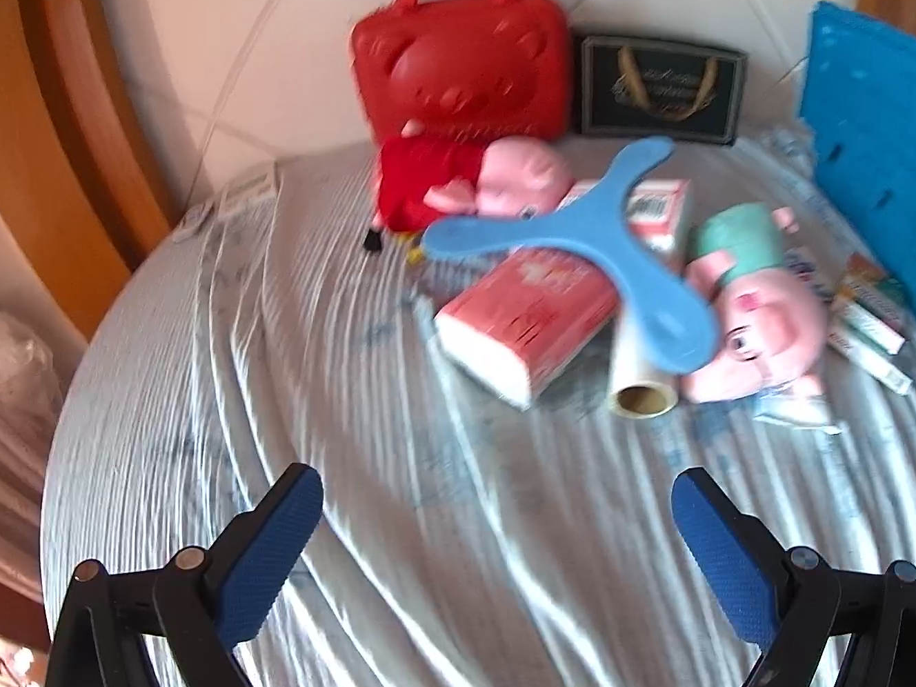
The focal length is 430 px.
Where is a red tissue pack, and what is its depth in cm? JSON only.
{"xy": [530, 322], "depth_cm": 28.5}
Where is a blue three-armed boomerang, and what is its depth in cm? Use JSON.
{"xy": [586, 239], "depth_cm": 31.6}
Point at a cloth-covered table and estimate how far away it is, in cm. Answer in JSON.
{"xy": [427, 570], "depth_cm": 23.8}
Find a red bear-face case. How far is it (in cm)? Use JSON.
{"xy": [461, 60], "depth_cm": 44.0}
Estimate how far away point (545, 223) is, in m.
0.333
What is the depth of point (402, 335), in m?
0.365
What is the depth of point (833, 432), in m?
0.259
